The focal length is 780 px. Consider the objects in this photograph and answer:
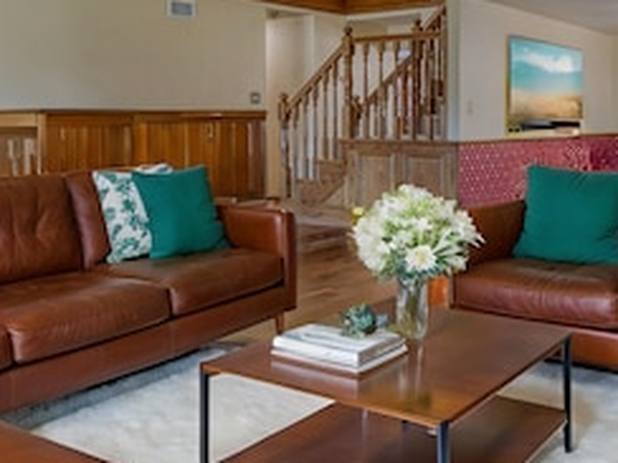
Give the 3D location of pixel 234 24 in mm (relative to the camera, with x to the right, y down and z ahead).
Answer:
(-792, -2292, 8530)

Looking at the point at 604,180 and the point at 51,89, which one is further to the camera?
the point at 51,89

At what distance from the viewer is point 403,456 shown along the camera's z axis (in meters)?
2.40

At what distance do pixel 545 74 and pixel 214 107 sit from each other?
351 cm

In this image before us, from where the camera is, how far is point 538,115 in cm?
751

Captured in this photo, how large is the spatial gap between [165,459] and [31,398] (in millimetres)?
576

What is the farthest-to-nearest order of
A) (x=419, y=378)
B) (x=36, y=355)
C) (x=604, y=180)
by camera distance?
(x=604, y=180), (x=36, y=355), (x=419, y=378)

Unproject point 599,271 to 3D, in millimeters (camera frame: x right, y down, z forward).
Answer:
(1254, 172, 3275)

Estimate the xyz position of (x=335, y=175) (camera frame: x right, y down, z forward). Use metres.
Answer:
(0.31, -0.62, 8.41)

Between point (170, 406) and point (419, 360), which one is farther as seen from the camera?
point (170, 406)

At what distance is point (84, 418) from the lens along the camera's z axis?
3139 millimetres

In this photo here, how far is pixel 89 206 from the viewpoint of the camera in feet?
12.6

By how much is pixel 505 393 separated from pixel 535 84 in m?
4.97

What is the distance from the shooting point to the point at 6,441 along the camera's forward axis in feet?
5.49

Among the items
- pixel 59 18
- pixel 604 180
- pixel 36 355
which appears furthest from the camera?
pixel 59 18

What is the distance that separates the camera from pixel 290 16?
32.5ft

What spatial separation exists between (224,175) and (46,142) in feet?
6.99

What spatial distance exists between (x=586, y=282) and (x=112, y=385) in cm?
201

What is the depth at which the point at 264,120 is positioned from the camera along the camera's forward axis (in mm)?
9040

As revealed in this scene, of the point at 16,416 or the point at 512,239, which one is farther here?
the point at 512,239

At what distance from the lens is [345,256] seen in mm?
6144

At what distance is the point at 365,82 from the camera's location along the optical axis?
796 cm

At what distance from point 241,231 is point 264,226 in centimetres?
15
